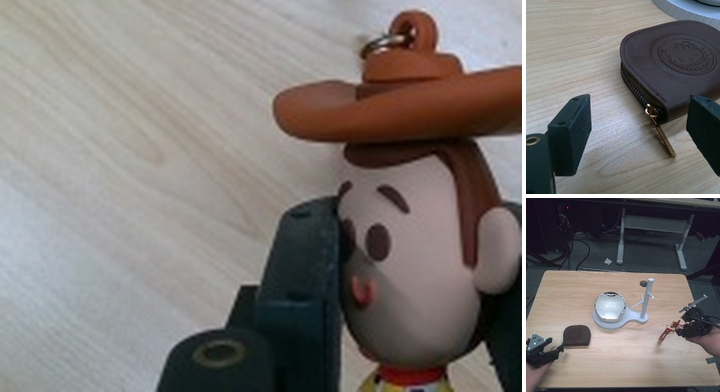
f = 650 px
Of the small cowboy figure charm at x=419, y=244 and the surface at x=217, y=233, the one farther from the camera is the surface at x=217, y=233.
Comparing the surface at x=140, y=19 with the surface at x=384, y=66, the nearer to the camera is the surface at x=384, y=66.
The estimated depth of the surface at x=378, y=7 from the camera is 0.266 m.
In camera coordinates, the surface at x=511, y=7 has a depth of 0.260 m.
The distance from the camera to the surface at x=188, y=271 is 0.263 m.
